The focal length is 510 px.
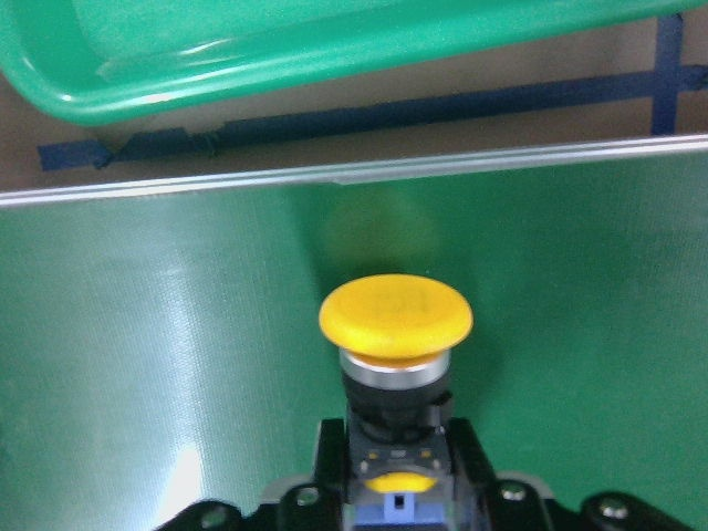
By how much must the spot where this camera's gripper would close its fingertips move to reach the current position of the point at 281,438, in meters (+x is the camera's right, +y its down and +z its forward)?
(-0.037, 0.000, 0.010)

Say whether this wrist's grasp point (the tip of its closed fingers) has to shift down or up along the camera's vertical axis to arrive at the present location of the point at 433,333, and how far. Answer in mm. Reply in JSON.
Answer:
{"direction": "up", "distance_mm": 40}

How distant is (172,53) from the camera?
187 mm

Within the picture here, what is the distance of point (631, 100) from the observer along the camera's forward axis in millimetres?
203

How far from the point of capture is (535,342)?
16.2 cm

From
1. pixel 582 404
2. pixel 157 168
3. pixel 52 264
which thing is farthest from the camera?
pixel 157 168

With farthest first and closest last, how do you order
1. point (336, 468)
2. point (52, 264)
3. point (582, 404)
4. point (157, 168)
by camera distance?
point (157, 168), point (582, 404), point (52, 264), point (336, 468)

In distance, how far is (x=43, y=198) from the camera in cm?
14.2

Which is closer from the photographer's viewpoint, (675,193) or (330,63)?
(675,193)

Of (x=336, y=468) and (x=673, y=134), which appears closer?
(x=336, y=468)

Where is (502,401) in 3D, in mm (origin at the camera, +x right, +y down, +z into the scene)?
(48, 44, 168)

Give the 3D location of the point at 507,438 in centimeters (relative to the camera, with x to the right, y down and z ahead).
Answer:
(5.1, 5.8, 17.2)

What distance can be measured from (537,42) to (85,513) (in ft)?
0.774

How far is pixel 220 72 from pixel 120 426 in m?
0.120

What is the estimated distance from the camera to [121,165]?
0.671 ft

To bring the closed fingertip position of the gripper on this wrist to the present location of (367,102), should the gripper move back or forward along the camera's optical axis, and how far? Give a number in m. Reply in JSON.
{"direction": "forward", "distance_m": 0.040}

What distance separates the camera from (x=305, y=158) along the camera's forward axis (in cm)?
20.6

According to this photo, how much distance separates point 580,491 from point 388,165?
133 millimetres

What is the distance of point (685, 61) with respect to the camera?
0.651 ft

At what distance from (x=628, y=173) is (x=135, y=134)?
0.174 metres

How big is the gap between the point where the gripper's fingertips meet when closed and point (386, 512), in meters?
0.027

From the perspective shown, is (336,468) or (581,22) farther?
(581,22)

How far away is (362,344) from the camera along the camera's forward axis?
13.1cm

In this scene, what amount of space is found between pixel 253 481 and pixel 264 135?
0.420ft

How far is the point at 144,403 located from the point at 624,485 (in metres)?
0.166

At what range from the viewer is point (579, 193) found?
0.146 metres

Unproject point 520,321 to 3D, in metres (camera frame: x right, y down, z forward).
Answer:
(0.051, 0.017, 0.159)
